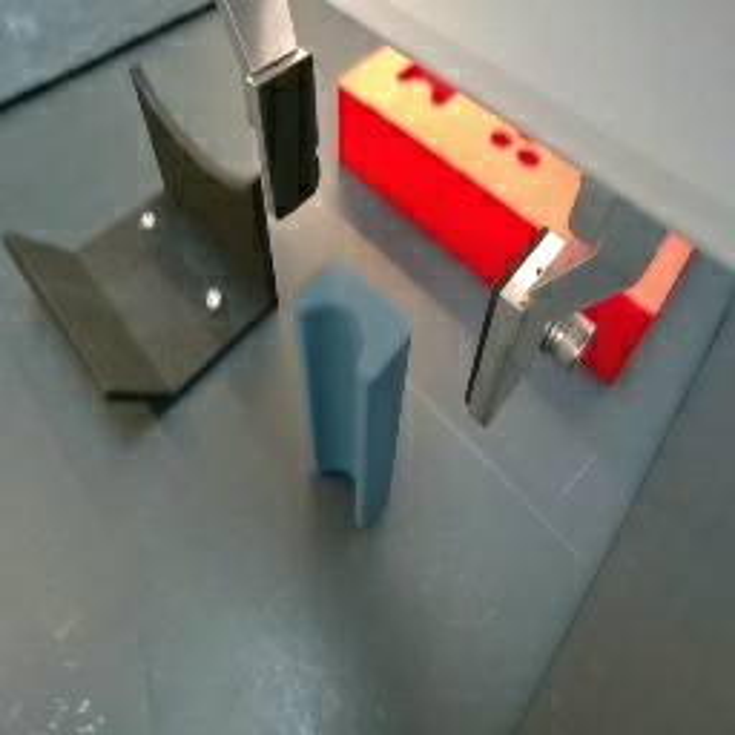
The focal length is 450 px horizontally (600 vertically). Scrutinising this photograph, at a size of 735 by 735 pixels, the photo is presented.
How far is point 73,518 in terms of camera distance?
223 millimetres

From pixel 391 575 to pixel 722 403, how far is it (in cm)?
18.7

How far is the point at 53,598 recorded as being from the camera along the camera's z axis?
206mm

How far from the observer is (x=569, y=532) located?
224 mm

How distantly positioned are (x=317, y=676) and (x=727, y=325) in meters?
0.283

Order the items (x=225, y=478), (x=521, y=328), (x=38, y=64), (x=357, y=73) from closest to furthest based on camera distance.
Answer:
(x=521, y=328)
(x=225, y=478)
(x=357, y=73)
(x=38, y=64)

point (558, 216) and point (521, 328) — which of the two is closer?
point (521, 328)

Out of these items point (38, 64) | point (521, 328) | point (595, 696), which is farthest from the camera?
point (38, 64)

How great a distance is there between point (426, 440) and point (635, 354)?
141 millimetres

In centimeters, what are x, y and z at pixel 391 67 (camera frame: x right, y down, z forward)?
(2.4, -16.1, 31.9)

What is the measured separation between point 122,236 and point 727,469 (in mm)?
359

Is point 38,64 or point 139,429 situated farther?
point 38,64

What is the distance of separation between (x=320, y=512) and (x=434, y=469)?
0.206ft

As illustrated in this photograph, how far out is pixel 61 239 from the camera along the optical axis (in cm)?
30.9

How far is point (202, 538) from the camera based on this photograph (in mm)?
220

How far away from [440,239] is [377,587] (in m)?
0.181

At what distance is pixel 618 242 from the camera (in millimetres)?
85

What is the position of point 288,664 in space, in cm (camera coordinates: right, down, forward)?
(-3.1, 9.8, 19.6)

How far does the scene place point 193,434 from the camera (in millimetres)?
245

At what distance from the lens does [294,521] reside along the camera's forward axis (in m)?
0.225

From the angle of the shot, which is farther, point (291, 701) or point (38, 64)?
point (38, 64)

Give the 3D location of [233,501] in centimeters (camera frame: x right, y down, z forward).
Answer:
(-6.4, 5.1, 22.9)

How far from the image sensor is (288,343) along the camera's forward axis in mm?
273
